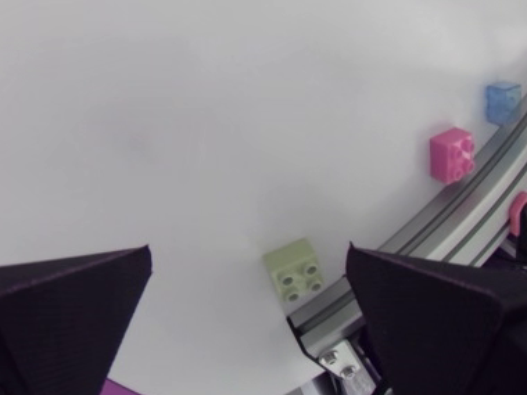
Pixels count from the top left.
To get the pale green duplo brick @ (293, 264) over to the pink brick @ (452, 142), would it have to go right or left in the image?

right

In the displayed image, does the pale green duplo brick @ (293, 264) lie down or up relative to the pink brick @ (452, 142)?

down

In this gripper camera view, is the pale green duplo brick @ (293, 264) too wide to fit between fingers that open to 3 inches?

Nope

